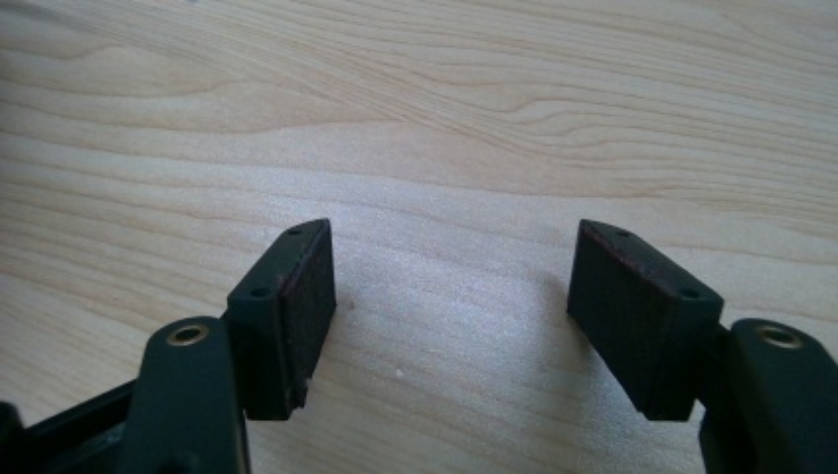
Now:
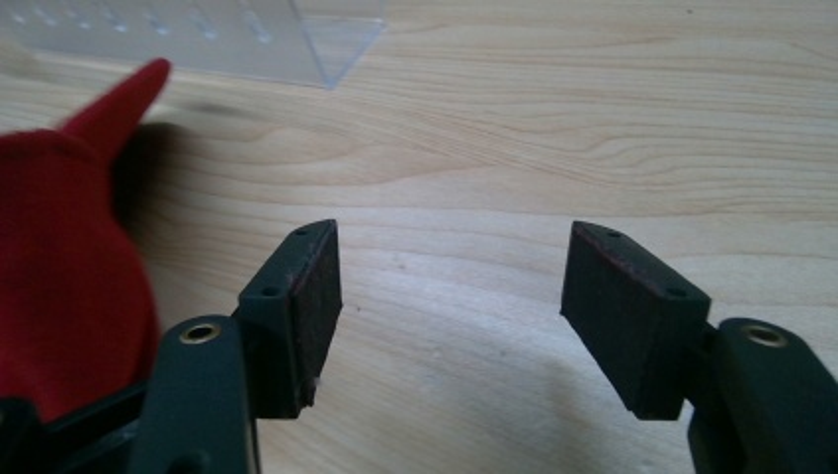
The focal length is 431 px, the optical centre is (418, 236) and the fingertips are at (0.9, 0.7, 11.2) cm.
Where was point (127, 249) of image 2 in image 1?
out of view
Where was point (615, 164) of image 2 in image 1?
[542, 131]
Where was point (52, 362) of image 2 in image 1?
out of view
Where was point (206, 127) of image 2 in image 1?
[4, 33]
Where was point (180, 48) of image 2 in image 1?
out of view
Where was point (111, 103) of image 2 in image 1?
out of view
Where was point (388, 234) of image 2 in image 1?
[257, 201]
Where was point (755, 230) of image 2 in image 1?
[687, 219]
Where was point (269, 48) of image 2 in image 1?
out of view
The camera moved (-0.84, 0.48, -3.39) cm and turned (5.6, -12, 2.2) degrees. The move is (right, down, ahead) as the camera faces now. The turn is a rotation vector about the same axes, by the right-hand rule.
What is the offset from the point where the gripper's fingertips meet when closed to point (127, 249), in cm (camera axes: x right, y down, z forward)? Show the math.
Match in image 1: out of view, so can't triangulate
Estimated depth ≈ 15.3 cm
Right of the camera = (x − centre x) × depth ÷ focal length = (127 − 418) × 15.3 ÷ 431 = -10.3 cm
Down from the camera = (y − centre y) × depth ÷ focal length = (249 − 236) × 15.3 ÷ 431 = 0.5 cm
From the fingertips = (right, down, depth) − fingertips = (-10.3, 0.5, 15.3) − (0.9, 0.7, 11.2) = (-11.2, -0.2, 4.1) cm
Between the fingers? no
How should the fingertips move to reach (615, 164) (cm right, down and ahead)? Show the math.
Match in image 1: (542, 131)
Lens distortion: small
Without the rotation = (542, 131) rotated by (-5.6, 12, -2.2) degrees = (640, 161)
Shift in x = 640 − 615 = 25 px
Pixels from centre = 640 − 418 = 222 px
Depth = (focal length × move right − pixels from centre × move ahead) ÷ shift = (431 × (-0.84) − 222 × (-3.39)) ÷ 25 = (-362.04 − (-752.58)) ÷ 25 = 390.54 ÷ 25 = 15.6 cm
Right of the camera = (x − centre x) × depth ÷ focal length = (615 − 418) × 15.6 ÷ 431 = 7.1 cm
Down from the camera = (y − centre y) × depth ÷ focal length = (164 − 236) × 15.6 ÷ 431 = -2.6 cm
From the fingertips = (right, down, depth) − fingertips = (7.1, -2.6, 15.6) − (0.9, 0.7, 11.2) = (6.2, -3.3, 4.4) cm
Between the fingers? no
